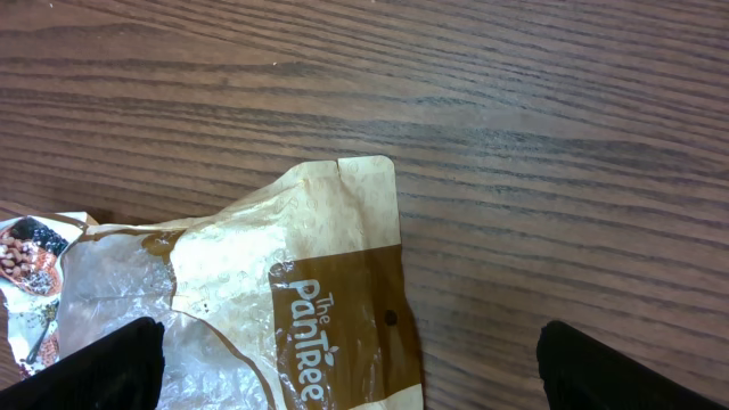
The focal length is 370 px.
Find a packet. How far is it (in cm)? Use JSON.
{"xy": [267, 279], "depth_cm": 15.9}
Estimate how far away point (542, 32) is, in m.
0.16
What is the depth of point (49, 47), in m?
0.21
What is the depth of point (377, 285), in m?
0.17
